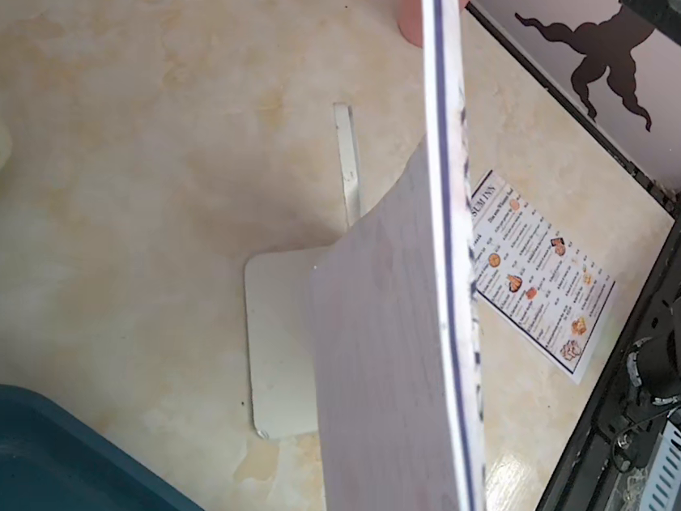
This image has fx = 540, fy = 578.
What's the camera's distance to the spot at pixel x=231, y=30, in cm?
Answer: 60.8
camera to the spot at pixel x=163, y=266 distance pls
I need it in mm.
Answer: 497
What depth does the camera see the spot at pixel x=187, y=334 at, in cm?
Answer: 47.9
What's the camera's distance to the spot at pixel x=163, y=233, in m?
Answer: 0.508
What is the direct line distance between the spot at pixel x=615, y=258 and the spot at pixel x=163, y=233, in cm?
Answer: 49.2
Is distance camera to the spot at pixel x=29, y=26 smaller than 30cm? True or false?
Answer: false
